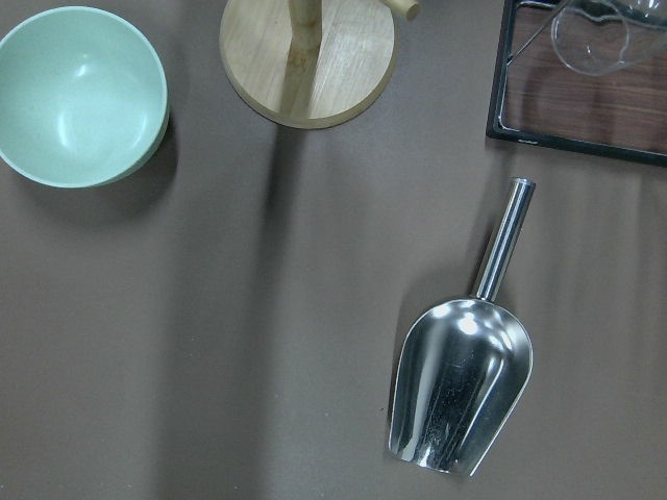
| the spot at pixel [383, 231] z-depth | 40.3cm |
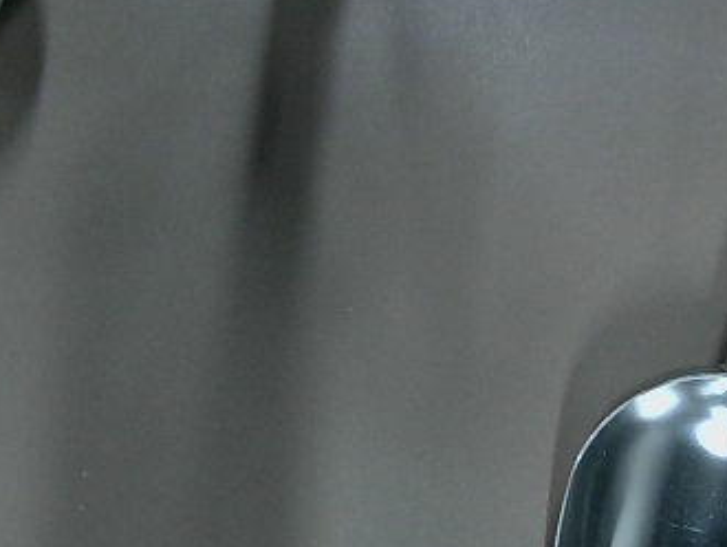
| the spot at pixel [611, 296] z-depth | 36.1cm |
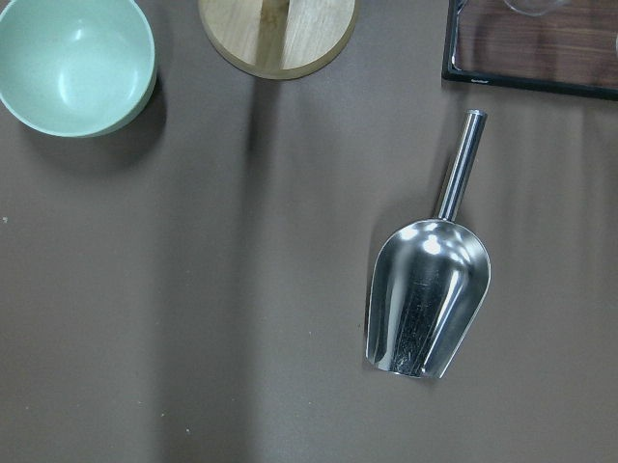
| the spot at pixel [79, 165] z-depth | 41.3cm |
